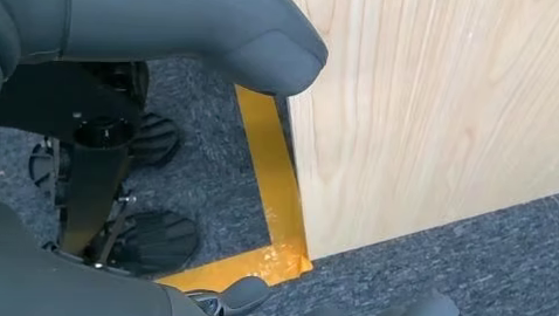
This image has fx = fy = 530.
> What's the camera depth reading for pixel (x=354, y=159) in centimeters?
Roughly 54.3 centimeters.
> does pixel (x=269, y=232) exceed 100 centimeters in distance from the camera
Yes or no?
No.
> Which has the larger depth value, pixel (x=242, y=136) or pixel (x=538, y=20)?
Pixel (x=242, y=136).
> How much distance separates the camera from pixel (x=211, y=201) in centimeters?
Roughly 88.9 centimeters.
> How far from pixel (x=462, y=57) is pixel (x=211, y=201) in centimeters?
Roughly 56.0 centimeters.
